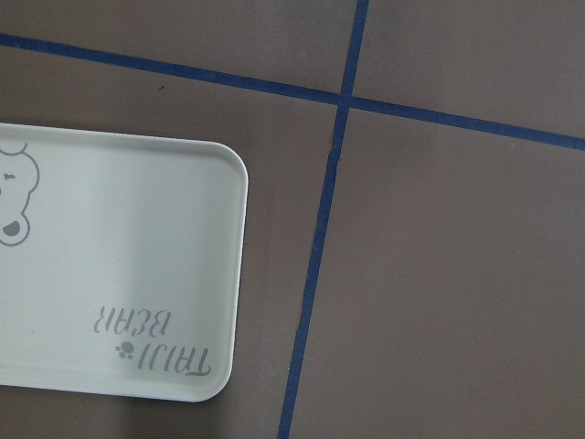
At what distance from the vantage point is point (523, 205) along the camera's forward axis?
37.8 centimetres

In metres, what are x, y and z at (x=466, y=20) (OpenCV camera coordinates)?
(0.153, -0.175, 0.374)

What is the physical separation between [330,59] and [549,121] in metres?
0.20

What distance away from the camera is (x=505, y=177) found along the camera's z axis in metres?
0.38

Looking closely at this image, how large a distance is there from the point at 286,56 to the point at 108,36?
15.7 cm

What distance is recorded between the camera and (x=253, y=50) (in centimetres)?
37.1

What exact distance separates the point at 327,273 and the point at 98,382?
0.22 metres

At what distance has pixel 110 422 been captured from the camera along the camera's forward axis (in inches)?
14.75

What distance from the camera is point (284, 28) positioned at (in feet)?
1.22

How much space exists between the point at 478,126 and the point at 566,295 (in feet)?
0.56

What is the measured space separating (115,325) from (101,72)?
0.728 feet

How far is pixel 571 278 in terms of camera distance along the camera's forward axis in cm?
38.0

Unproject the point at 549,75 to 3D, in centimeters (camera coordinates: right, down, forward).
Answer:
(22.9, -12.7, 37.6)

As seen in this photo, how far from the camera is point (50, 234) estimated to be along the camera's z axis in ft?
1.21

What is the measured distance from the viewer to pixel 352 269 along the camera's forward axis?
0.38m

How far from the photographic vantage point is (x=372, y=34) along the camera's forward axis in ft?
1.22

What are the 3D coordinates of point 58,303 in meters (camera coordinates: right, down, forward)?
(-0.207, 0.075, 0.371)

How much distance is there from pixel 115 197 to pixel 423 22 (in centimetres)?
31.2
